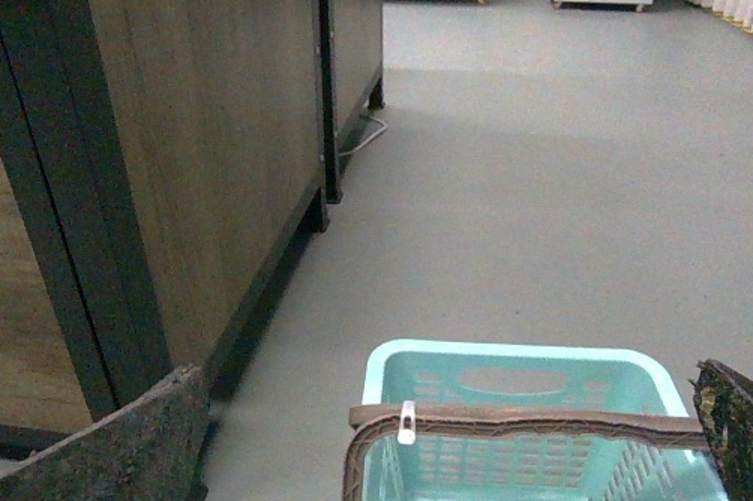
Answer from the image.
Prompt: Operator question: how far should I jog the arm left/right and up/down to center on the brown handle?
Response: 1.7 cm left / 21.5 cm down

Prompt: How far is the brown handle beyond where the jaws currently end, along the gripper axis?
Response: about 19.9 cm

